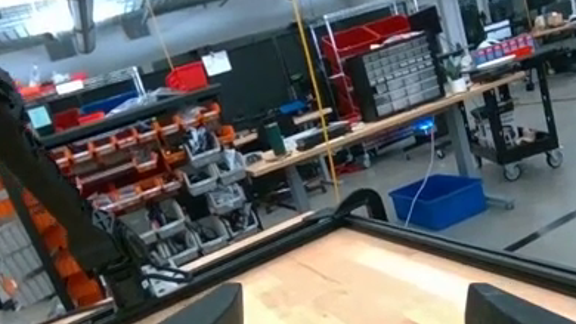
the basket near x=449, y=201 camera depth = 112.8 inches
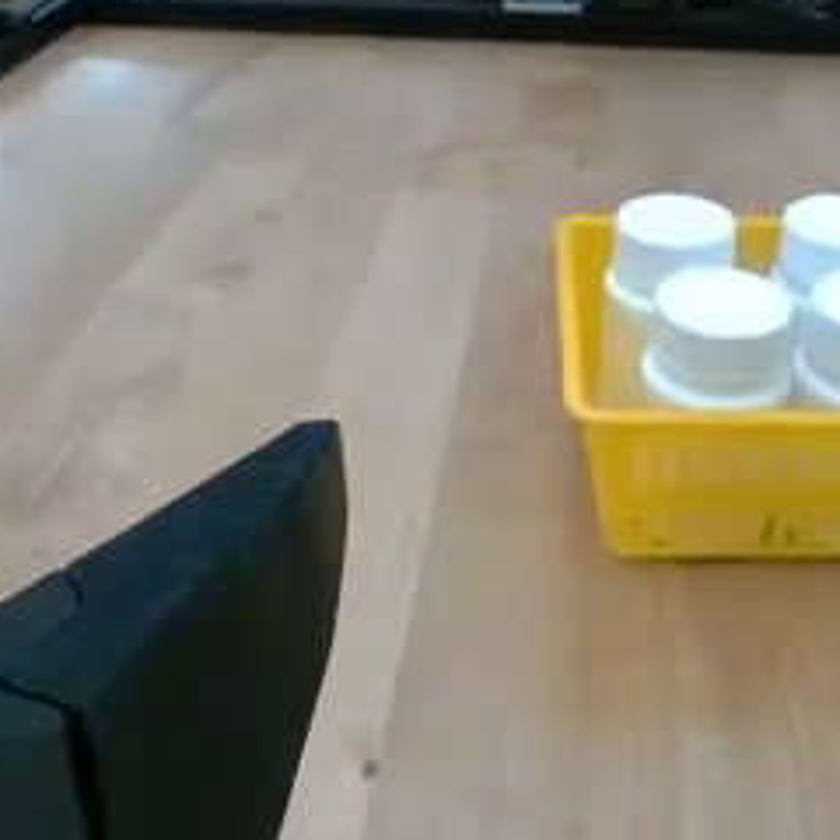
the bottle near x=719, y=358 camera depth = 11.4 inches
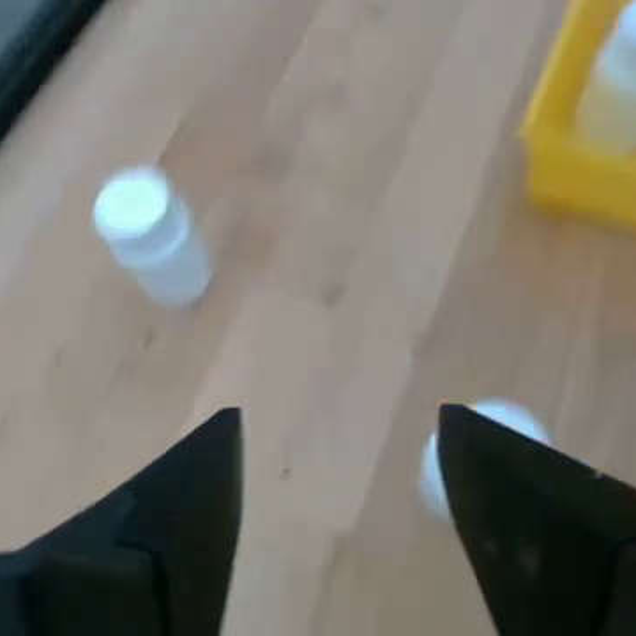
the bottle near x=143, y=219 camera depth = 9.8 inches
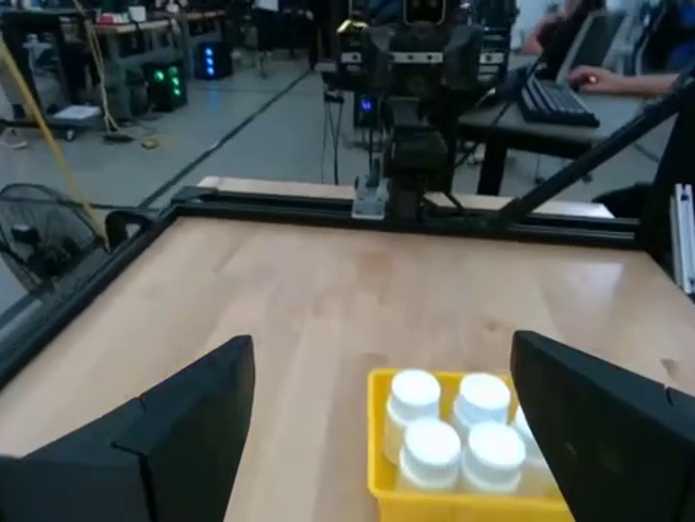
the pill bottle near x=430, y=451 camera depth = 11.9 inches
